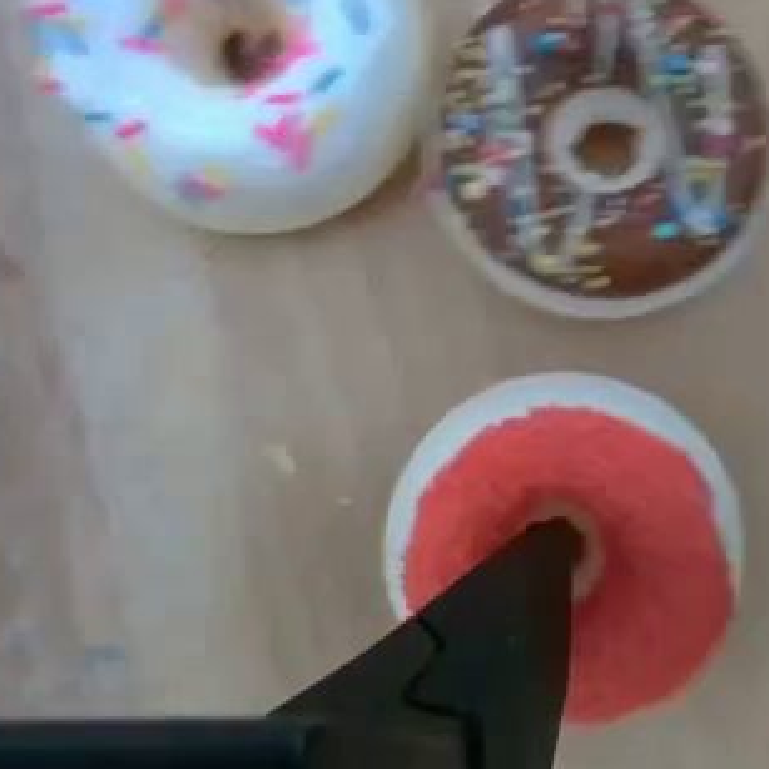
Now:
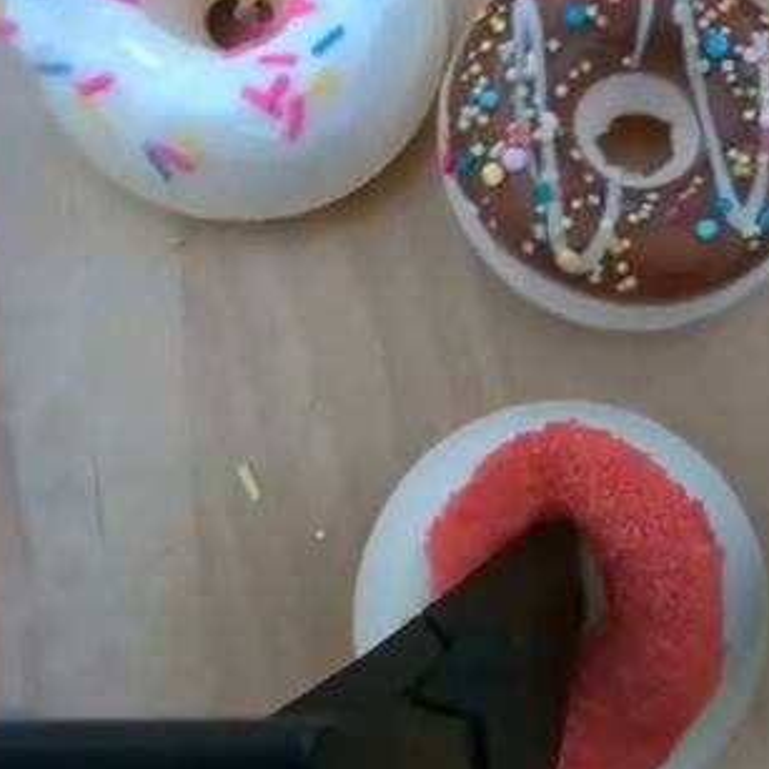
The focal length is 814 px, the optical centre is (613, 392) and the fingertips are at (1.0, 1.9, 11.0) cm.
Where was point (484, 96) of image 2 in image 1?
[467, 119]
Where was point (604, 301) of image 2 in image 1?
[581, 297]
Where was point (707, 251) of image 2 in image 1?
[668, 251]
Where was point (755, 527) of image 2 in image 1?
[733, 478]
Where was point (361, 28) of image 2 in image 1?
[355, 68]
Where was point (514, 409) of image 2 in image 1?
[511, 383]
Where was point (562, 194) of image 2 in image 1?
[537, 206]
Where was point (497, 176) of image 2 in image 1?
[478, 193]
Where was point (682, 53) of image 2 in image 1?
[642, 71]
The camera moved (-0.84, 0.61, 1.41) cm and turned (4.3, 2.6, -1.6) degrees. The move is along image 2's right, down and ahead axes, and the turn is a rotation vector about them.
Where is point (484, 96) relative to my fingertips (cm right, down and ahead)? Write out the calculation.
Same point in image 1: (467, 119)
Lens distortion: small
With the camera's turn undone = (467, 119) rotated by (-4.3, -2.6, 1.6) degrees = (439, 179)
Disparity in y = 179 - 96 = 83 px
Pixels from centre = 179 - 392 = -213 px
Depth = (focal length * move down - pixels from centre * move ahead) / disparity = (814 * 0.61 - (-213) * 1.41) / 83 = (496.54 - (-300.33)) / 83 = 796.87 / 83 = 9.6 cm
Right of the camera = (x - centre x) * depth / focal length = (484 - 613) * 9.6 / 814 = -1.5 cm
Down from the camera = (y - centre y) * depth / focal length = (96 - 392) * 9.6 / 814 = -3.5 cm
Offset = (right, down, depth) - fingertips = (-1.5, -3.5, 9.6) - (1.0, 1.9, 11.0) = (-2.5, -5.4, -1.4) cm
Between the fingers? no
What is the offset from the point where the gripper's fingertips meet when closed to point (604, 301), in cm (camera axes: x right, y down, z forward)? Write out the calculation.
Same point in image 1: (581, 297)
Lens distortion: small
With the camera's turn undone = (581, 297) rotated by (-4.3, -2.6, 1.6) degrees = (546, 357)
Disparity in x = 546 - 604 = -58 px
Pixels from centre = 546 - 613 = -67 px
Depth = (focal length * move right - pixels from centre * move ahead) / disparity = (814 * (-0.84) - (-67) * 1.41) / (-58) = (-683.76 - (-94.47)) / (-58) = -589.29 / (-58) = 10.2 cm
Right of the camera = (x - centre x) * depth / focal length = (604 - 613) * 10.2 / 814 = -0.1 cm
Down from the camera = (y - centre y) * depth / focal length = (301 - 392) * 10.2 / 814 = -1.1 cm
Offset = (right, down, depth) - fingertips = (-0.1, -1.1, 10.2) - (1.0, 1.9, 11.0) = (-1.1, -3.0, -0.8) cm
Between the fingers? no
